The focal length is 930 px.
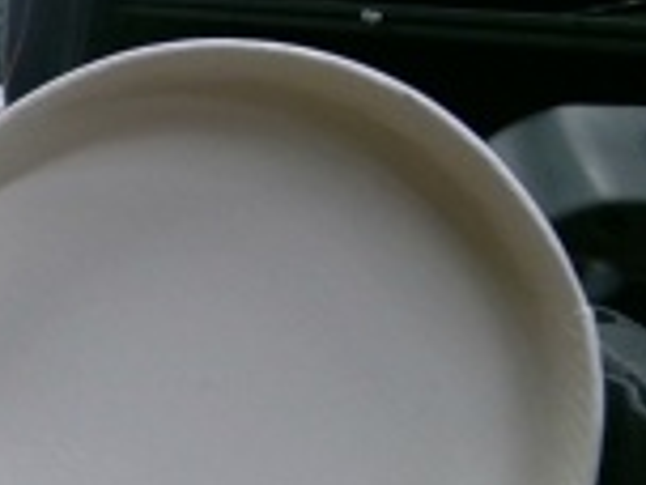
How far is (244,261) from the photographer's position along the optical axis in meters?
0.088

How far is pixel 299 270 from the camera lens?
89mm

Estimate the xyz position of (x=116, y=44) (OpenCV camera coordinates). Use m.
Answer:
(-0.351, -0.337, 1.570)

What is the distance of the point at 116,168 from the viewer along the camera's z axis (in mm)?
86

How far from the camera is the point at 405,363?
0.294 feet

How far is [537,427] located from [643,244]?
0.026m

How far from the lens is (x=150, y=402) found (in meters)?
0.085

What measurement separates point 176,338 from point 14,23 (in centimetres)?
162.6

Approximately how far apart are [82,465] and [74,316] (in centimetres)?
1.4

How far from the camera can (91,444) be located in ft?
0.272

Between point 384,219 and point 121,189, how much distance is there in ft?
0.081

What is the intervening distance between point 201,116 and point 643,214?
0.158ft

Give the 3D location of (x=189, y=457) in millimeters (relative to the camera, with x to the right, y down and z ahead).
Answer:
(-12, 20, 84)

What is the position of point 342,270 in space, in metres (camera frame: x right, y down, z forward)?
(0.001, 0.003, 0.090)

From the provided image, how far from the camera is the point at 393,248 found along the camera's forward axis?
0.091 metres

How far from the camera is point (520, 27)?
1.275 metres

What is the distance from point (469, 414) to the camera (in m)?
0.090
